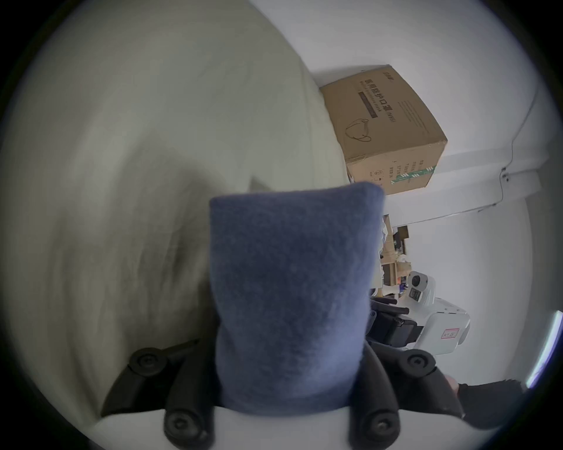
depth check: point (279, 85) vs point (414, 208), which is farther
Point (414, 208).
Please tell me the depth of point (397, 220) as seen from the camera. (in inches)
101.4 inches.
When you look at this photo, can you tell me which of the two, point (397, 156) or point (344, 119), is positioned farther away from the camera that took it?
Point (344, 119).
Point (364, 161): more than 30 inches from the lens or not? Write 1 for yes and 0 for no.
0
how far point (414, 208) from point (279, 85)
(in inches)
131.0 inches.
